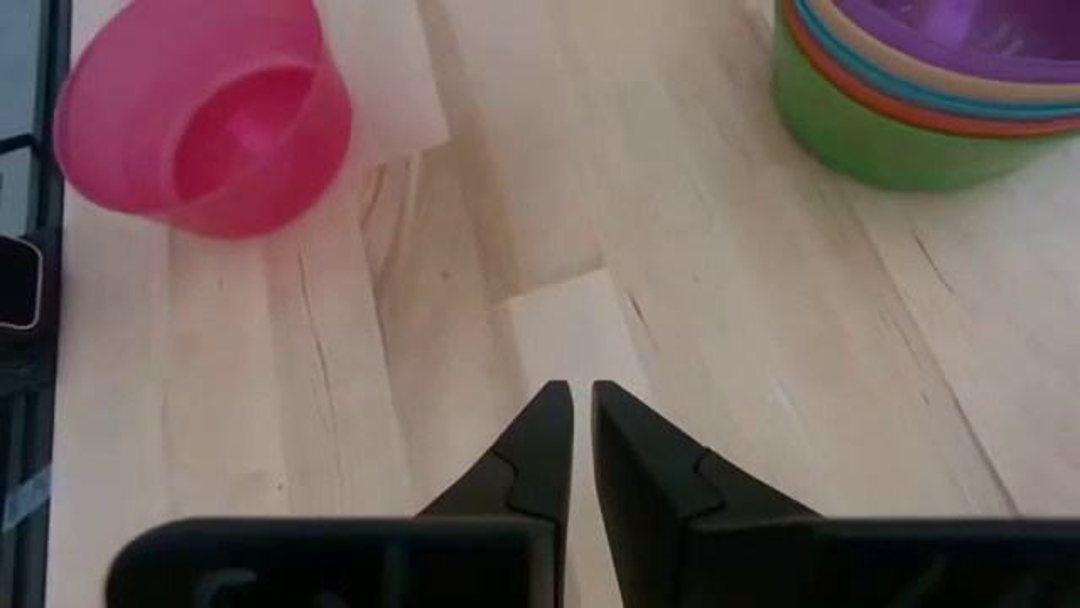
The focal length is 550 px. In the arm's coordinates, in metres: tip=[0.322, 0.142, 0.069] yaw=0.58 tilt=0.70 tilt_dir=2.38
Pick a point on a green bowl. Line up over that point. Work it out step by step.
Green bowl: pixel (898, 157)
Where the gripper would land: (611, 437)
Offset right in the image ≈ 0.097 m
Offset up in the image ≈ 0.084 m
Image right, in the arm's axes = (cos(yaw), sin(yaw)) = (cos(0.58), sin(0.58)) = (0.836, 0.548)
Image up, in the arm's axes = (-sin(yaw), cos(yaw)) = (-0.548, 0.836)
Move = offset right · image right + offset up · image up = 0.097 · (0.836, 0.548) + 0.084 · (-0.548, 0.836) = (0.035, 0.123) m
Target = tip + move = (0.322, 0.142) + (0.035, 0.123) = (0.357, 0.265) m
Distance to move = √(0.035² + 0.123²) = 0.128 m
Already lined up (within 0.02 m)? 0.128 ≥ 0.02, so no
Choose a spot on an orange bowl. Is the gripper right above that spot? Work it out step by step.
Orange bowl: pixel (895, 108)
Where the gripper would land: (611, 437)
Offset right in the image ≈ 0.086 m
Offset up in the image ≈ 0.086 m
Image right, in the arm's axes = (cos(yaw), sin(yaw)) = (cos(0.58), sin(0.58)) = (0.836, 0.548)
Image up, in the arm's axes = (-sin(yaw), cos(yaw)) = (-0.548, 0.836)
Move = offset right · image right + offset up · image up = 0.086 · (0.836, 0.548) + 0.086 · (-0.548, 0.836) = (0.025, 0.119) m
Target = tip + move = (0.322, 0.142) + (0.025, 0.119) = (0.347, 0.261) m
Distance to move = √(0.025² + 0.119²) = 0.122 m
Lined up (within 0.02 m)? 0.122 ≥ 0.02, so no
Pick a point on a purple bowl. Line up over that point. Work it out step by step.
Purple bowl: pixel (969, 27)
Where the gripper would land: (611, 437)
Offset right in the image ≈ 0.125 m
Offset up in the image ≈ 0.129 m
Image right, in the arm's axes = (cos(yaw), sin(yaw)) = (cos(0.58), sin(0.58)) = (0.836, 0.548)
Image up, in the arm's axes = (-sin(yaw), cos(yaw)) = (-0.548, 0.836)
Move = offset right · image right + offset up · image up = 0.125 · (0.836, 0.548) + 0.129 · (-0.548, 0.836) = (0.034, 0.176) m
Target = tip + move = (0.322, 0.142) + (0.034, 0.176) = (0.356, 0.318) m
Distance to move = √(0.034² + 0.176²) = 0.179 m
Already lined up (within 0.02 m)? 0.179 ≥ 0.02, so no
